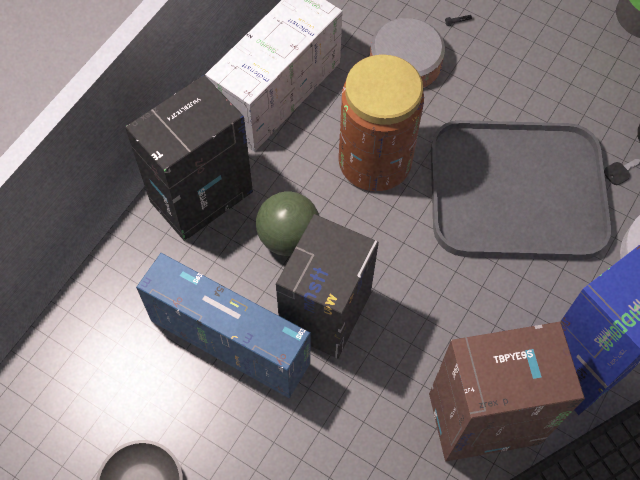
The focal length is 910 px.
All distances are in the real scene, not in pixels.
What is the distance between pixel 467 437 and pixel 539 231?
0.919 ft

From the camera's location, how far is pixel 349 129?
0.910m

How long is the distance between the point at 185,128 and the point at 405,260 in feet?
0.894

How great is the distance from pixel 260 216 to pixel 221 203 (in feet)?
0.197

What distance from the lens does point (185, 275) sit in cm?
85.3

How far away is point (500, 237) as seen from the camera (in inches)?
38.22

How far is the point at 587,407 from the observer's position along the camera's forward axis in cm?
88.1

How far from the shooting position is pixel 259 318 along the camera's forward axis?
835 mm

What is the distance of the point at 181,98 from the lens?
34.20 inches

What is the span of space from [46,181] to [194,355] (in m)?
0.223

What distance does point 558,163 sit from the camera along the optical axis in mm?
1012

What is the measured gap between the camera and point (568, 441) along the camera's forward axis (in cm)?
87.9

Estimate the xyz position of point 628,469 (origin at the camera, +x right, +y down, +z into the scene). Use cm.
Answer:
(28.8, 21.4, 85.1)

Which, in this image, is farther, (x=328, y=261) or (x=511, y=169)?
(x=511, y=169)

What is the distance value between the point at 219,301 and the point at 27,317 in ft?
0.817

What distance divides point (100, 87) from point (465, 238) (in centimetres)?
40.5

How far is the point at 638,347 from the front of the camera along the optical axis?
0.720 m

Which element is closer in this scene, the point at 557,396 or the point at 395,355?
the point at 557,396

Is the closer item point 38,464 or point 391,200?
point 38,464

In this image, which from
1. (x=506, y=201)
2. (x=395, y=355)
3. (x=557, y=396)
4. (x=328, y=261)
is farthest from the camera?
(x=506, y=201)

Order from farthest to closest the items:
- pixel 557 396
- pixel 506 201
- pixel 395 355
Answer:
pixel 506 201, pixel 395 355, pixel 557 396

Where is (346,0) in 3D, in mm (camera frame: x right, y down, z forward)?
(32, -293, 1114)

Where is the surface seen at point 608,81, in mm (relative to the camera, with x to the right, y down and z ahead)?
(337, -185, 1065)
